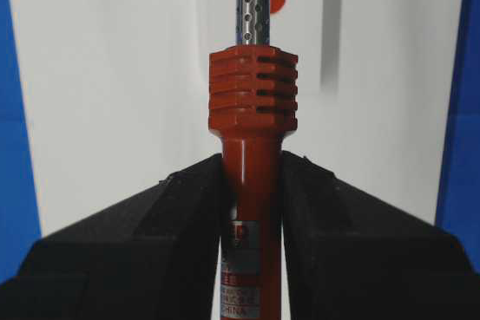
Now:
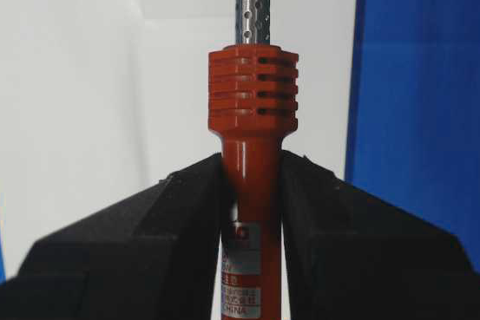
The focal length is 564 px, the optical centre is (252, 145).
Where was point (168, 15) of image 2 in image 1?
hidden
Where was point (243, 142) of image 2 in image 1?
moved
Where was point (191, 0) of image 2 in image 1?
hidden
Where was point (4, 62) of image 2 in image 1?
[61, 138]
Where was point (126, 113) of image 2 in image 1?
hidden
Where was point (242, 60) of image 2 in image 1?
moved
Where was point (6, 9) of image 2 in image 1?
[63, 84]
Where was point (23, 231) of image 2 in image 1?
hidden
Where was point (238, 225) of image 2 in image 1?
moved
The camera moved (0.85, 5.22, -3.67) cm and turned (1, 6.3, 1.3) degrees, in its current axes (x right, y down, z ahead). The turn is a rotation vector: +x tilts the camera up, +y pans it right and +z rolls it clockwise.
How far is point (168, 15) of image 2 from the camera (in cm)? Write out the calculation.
Same point in image 1: hidden, so can't triangulate
Depth by eye ≈ 33.1 cm
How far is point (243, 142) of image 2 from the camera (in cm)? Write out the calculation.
Same point in image 1: it moved, so can't triangulate
Depth by eye ≈ 14.7 cm
